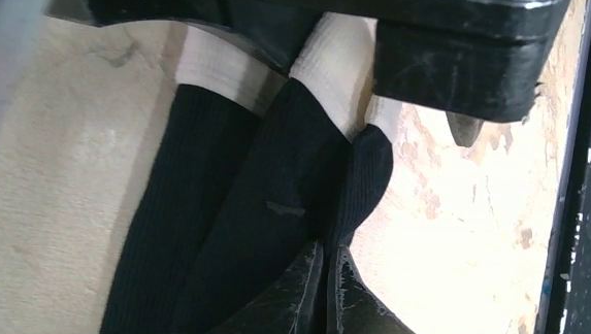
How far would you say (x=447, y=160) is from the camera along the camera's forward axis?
228 mm

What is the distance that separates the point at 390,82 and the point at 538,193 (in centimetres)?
24.3

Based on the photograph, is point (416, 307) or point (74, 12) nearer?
point (74, 12)

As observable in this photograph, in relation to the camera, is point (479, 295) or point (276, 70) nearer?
point (276, 70)

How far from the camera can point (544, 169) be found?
0.264 meters

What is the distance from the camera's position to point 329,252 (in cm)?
13.4

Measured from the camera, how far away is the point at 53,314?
152 millimetres

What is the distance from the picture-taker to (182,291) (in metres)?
0.155

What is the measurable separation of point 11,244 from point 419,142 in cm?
17.0

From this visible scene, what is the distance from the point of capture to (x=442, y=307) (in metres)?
0.223

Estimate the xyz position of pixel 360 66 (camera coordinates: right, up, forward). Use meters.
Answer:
(0.024, 0.036, 0.159)

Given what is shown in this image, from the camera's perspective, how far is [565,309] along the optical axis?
10.41 inches

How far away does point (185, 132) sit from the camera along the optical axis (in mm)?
164

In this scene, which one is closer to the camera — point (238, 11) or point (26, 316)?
point (238, 11)

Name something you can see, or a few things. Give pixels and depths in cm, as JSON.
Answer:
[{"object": "underwear", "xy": [259, 198], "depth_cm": 14.9}]

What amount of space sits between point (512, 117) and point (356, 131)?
0.101 meters

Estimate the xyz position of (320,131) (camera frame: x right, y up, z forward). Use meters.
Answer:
(0.009, 0.012, 0.153)
